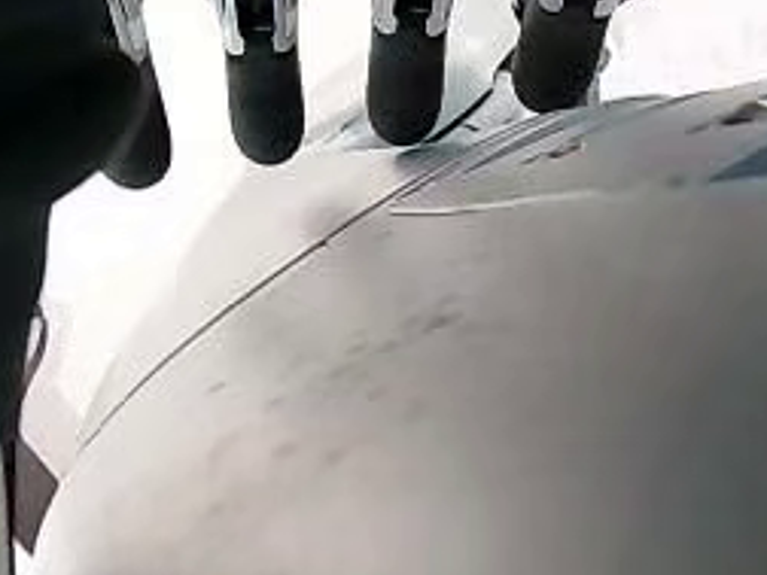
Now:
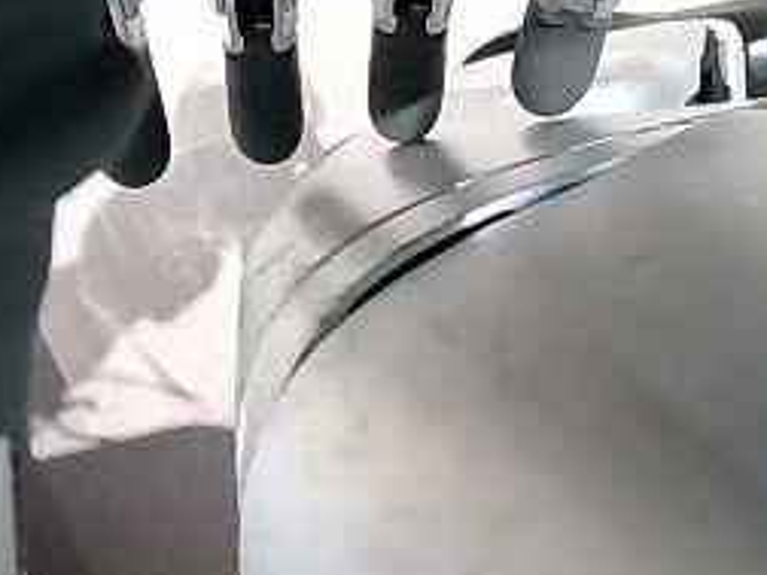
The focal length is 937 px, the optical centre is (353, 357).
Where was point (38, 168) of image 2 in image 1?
on the gripper
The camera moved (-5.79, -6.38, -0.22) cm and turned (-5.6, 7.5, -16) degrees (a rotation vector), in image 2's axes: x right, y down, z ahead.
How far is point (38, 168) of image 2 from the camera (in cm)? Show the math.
Same point in image 1: it moves with the camera, so can't triangulate
Estimated depth ≈ 5.2 cm
